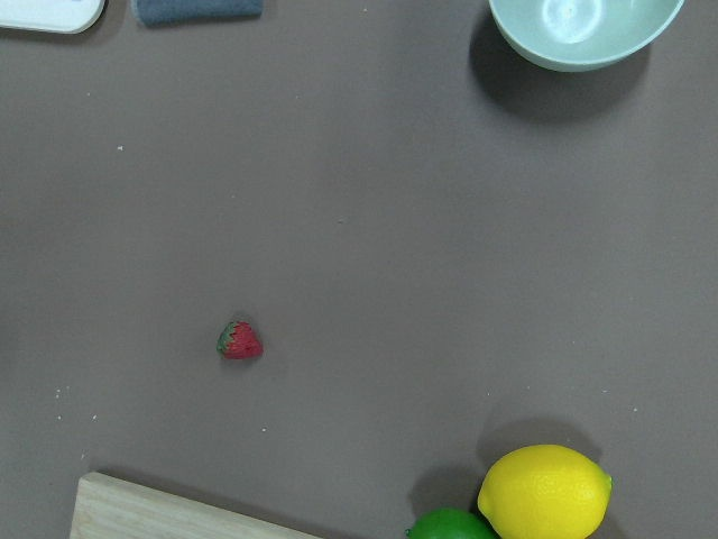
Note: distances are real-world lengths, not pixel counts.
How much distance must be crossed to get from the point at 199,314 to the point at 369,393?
0.17m

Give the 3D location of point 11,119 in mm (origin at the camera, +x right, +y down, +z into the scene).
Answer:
(-343, -146, 509)

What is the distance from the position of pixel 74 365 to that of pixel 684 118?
55.8 centimetres

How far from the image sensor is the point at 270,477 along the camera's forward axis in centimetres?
44.1

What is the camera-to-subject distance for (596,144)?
0.40 metres

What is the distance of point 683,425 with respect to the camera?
381 millimetres

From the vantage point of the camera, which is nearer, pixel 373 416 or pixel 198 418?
pixel 373 416

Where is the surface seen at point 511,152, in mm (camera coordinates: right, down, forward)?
(120, -92, 414)

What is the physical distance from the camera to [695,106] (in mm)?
388

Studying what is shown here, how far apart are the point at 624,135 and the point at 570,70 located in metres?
0.07

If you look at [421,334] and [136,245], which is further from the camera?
[136,245]

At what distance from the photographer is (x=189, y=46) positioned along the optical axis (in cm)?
47.4

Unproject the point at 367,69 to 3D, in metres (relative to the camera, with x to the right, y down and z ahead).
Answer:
(0.006, -0.169, 0.440)

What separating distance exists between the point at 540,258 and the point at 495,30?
188 millimetres

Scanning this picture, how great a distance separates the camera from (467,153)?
0.42 meters

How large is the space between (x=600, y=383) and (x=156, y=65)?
46.9 cm

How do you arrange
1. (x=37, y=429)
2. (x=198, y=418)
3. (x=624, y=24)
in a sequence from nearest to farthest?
(x=624, y=24), (x=198, y=418), (x=37, y=429)

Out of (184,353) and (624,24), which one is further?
(184,353)

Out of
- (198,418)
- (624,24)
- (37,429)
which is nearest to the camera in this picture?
(624,24)

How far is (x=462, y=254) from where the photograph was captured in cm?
41.8

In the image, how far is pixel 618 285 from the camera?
15.49 inches

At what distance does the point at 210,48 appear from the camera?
0.47 m

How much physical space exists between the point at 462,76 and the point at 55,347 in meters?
0.44
